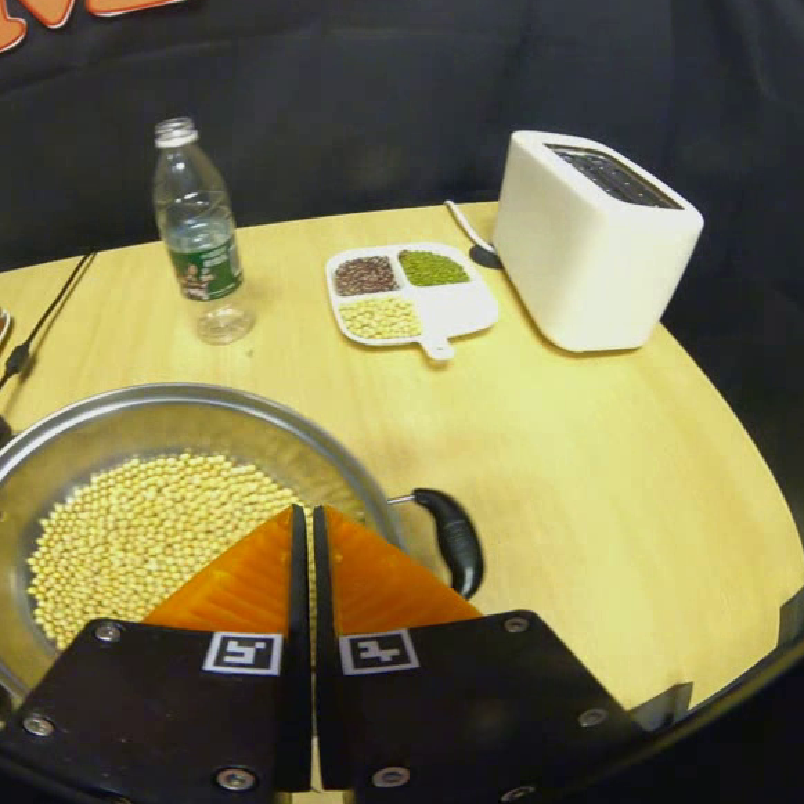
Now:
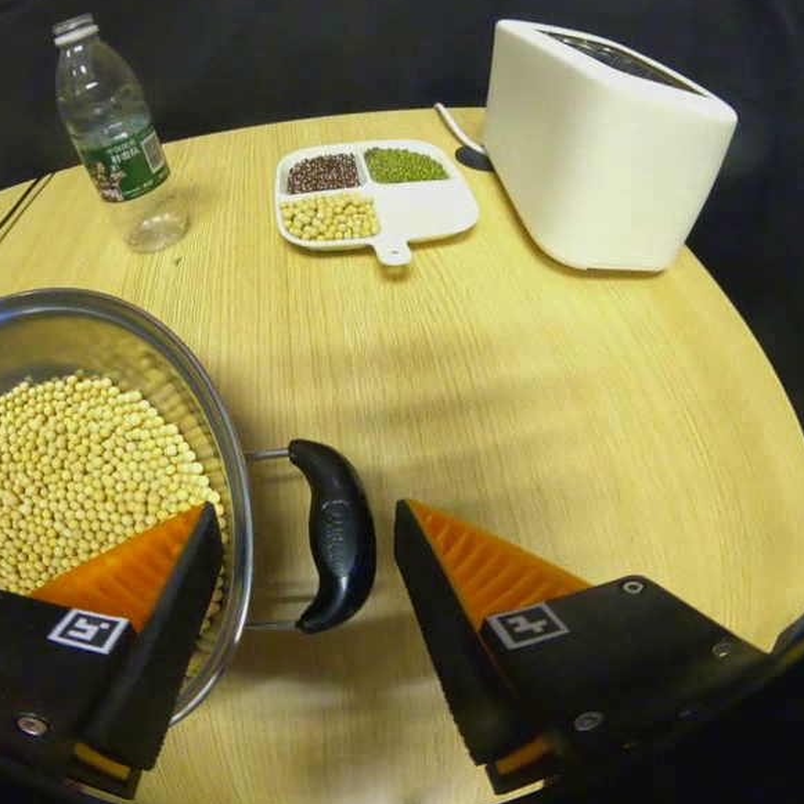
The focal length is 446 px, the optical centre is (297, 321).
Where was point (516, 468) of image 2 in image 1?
[544, 506]
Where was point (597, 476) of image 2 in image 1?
[601, 507]
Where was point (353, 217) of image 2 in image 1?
[401, 319]
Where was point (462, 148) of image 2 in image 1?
[475, 247]
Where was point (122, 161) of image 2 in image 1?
[213, 265]
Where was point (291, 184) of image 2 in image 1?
[339, 285]
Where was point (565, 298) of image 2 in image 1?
[567, 376]
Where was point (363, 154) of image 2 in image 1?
[396, 256]
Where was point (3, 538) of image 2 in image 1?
[129, 593]
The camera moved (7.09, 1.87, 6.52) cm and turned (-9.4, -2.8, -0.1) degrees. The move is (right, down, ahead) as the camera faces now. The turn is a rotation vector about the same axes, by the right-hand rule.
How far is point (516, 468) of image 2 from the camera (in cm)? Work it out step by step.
Same point in image 1: (544, 506)
Lens distortion: too large to triangulate
Estimated depth ≈ 19.3 cm
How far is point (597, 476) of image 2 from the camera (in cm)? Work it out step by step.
Same point in image 1: (601, 507)
Lens distortion: too large to triangulate
Estimated depth ≈ 17.9 cm
